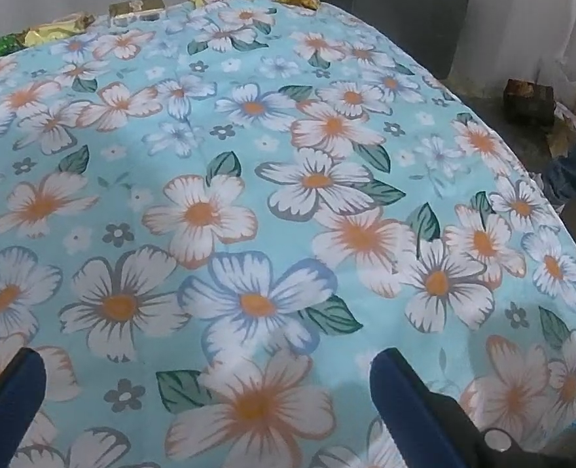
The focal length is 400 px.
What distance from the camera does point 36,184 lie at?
0.754 feet

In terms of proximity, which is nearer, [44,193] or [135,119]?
[44,193]

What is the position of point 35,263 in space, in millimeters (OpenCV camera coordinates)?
(-137, 16, 190)

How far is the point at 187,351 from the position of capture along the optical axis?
0.170m

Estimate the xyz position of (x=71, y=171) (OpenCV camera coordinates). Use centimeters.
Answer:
(-14.3, -4.3, 24.0)

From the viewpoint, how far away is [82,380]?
0.500 ft

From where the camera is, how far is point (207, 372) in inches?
6.48

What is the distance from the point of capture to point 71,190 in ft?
0.748

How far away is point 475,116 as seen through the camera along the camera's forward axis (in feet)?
1.142

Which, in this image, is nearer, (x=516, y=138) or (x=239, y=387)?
(x=239, y=387)

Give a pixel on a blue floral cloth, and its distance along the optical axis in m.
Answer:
[203,210], 0.227 m

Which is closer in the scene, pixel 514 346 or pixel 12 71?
pixel 514 346

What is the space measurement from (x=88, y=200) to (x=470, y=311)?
0.231 metres

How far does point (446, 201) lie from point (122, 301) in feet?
0.689

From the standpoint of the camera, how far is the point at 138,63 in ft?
1.121

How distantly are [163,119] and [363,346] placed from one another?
21.3cm

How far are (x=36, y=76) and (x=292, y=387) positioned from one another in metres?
0.369

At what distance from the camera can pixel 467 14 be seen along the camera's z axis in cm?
130.3
